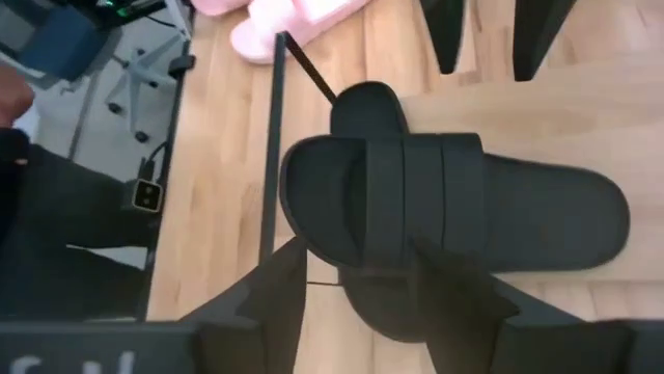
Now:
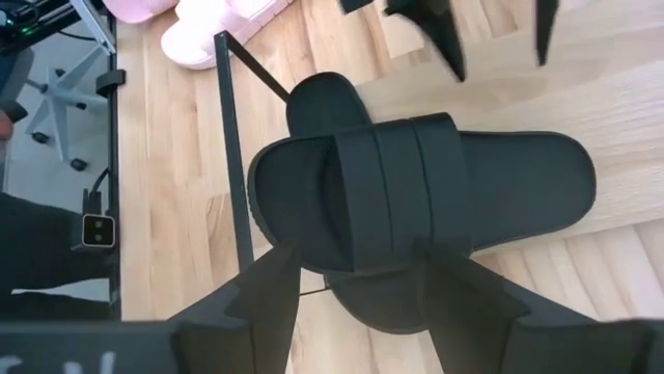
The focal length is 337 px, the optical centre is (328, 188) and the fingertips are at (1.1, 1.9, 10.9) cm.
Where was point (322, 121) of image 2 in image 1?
[361, 125]
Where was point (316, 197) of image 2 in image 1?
[340, 194]
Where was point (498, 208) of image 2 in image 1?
[516, 235]
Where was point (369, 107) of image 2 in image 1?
[410, 119]
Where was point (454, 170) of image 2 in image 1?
[473, 189]
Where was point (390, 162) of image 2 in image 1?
[412, 171]
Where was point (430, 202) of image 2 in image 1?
[444, 214]
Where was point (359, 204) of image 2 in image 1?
[376, 205]
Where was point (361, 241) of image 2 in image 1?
[372, 240]
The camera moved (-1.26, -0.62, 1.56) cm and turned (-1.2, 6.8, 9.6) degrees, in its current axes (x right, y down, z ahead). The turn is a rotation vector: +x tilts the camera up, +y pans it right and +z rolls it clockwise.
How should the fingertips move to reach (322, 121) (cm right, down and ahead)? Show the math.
In image 1: (361, 125)
Lens distortion: small
Corrected for the turn = (361, 125) rotated by (1.2, -6.8, -9.6) degrees = (310, 117)
Parallax in x = 310 - 322 = -12 px
Pixels from centre = 310 - 328 = -18 px
Depth = (focal length * move right - pixels from centre * move ahead) / parallax = (337 * (-1.26) - (-18) * 1.56) / (-12) = (-424.62 - (-28.08)) / (-12) = -396.54 / (-12) = 33.0 cm
Right of the camera = (x - centre x) * depth / focal length = (322 - 328) * 33.0 / 337 = -0.6 cm
Down from the camera = (y - centre y) * depth / focal length = (121 - 188) * 33.0 / 337 = -6.6 cm
Offset = (right, down, depth) - fingertips = (-0.6, -6.6, 33.0) - (1.1, 1.9, 10.9) = (-1.7, -8.5, 22.1) cm
Between the fingers? no
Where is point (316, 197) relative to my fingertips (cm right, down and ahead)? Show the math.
In image 1: (340, 194)
Lens distortion: small
Corrected for the turn = (340, 194) rotated by (1.2, -6.8, -9.6) degrees = (300, 188)
Parallax in x = 300 - 316 = -16 px
Pixels from centre = 300 - 328 = -28 px
Depth = (focal length * move right - pixels from centre * move ahead) / parallax = (337 * (-1.26) - (-28) * 1.56) / (-16) = (-424.62 - (-43.68)) / (-16) = -380.94 / (-16) = 23.8 cm
Right of the camera = (x - centre x) * depth / focal length = (316 - 328) * 23.8 / 337 = -0.8 cm
Down from the camera = (y - centre y) * depth / focal length = (197 - 188) * 23.8 / 337 = 0.6 cm
Offset = (right, down, depth) - fingertips = (-0.8, 0.6, 23.8) - (1.1, 1.9, 10.9) = (-1.9, -1.3, 12.9) cm
Between the fingers? no
